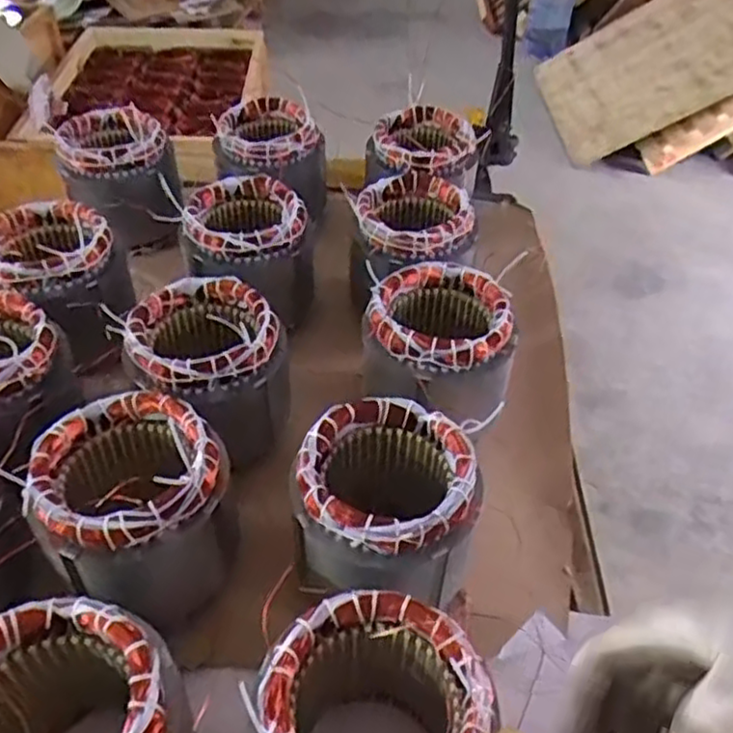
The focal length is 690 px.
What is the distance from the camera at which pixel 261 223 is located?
895mm

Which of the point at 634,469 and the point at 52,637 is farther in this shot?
the point at 634,469

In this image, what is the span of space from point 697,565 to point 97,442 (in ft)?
4.619

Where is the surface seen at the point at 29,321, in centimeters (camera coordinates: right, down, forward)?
(-33.3, -4.4, 68.7)

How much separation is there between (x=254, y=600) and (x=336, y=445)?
0.177m

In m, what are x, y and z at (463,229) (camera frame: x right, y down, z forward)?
(0.117, -0.166, 0.840)

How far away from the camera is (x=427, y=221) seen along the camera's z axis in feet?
3.101

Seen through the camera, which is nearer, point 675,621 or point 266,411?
point 675,621

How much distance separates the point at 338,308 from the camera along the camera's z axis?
936 millimetres

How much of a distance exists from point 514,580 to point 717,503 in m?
1.458

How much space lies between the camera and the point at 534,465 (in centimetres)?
74.5

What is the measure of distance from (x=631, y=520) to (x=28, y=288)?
1604 mm

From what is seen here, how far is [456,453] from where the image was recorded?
560 mm

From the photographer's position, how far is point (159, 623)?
59.0cm

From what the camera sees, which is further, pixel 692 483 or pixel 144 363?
pixel 692 483

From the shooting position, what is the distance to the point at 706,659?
0.310 m

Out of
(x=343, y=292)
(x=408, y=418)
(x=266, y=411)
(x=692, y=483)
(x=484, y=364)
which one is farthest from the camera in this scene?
(x=692, y=483)

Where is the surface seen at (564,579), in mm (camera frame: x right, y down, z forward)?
(188, 202, 659)

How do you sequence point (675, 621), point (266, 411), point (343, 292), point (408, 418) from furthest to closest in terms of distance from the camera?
point (343, 292)
point (266, 411)
point (408, 418)
point (675, 621)

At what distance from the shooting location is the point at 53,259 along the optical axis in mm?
742

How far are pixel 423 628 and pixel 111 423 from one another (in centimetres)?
32.1

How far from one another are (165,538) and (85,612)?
94 mm

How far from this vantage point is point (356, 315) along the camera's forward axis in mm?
925
